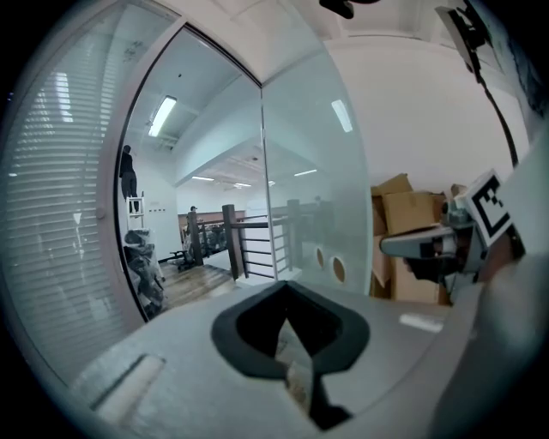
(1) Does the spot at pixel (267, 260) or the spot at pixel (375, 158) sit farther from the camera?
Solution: the spot at pixel (267, 260)
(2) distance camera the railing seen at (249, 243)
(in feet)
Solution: about 5.7 ft
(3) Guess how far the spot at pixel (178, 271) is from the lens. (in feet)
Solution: about 6.8 ft
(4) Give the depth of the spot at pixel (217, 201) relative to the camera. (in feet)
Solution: about 11.4 ft
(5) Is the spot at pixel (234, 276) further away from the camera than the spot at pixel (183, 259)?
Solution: no
